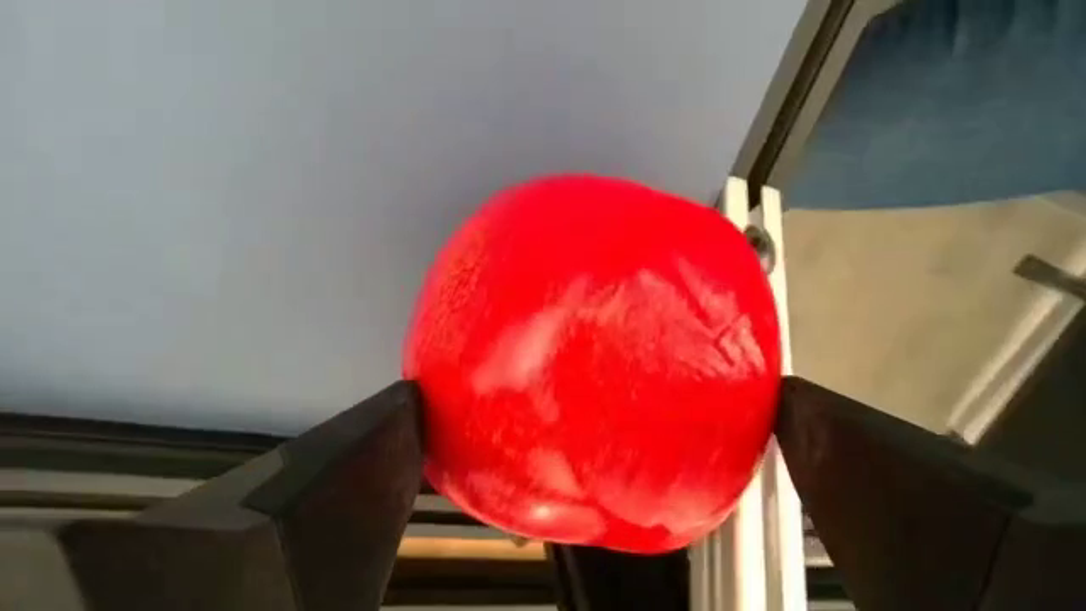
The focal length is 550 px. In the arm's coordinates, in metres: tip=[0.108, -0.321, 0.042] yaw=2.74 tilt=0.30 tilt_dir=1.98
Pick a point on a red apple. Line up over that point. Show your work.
Red apple: pixel (594, 360)
Where the gripper would land: (598, 405)
Gap right in the image ≈ -0.005 m
Gap up in the image ≈ 0.020 m
Image right, in the arm's axes = (cos(yaw), sin(yaw)) = (cos(2.74), sin(2.74)) = (-0.920, 0.391)
Image up, in the arm's axes = (-sin(yaw), cos(yaw)) = (-0.391, -0.920)
Move = gap right · image right + gap up · image up = -0.005 · (-0.920, 0.391) + 0.020 · (-0.391, -0.920) = (-0.003, -0.020) m
New position = tip + move = (0.108, -0.321) + (-0.003, -0.020) = (0.105, -0.341) m
Distance to move = √((-0.003)² + (-0.020)²) = 0.02022 m
Lined up to begin with (within 0.02 m)? 0.02022 ≥ 0.02, so no
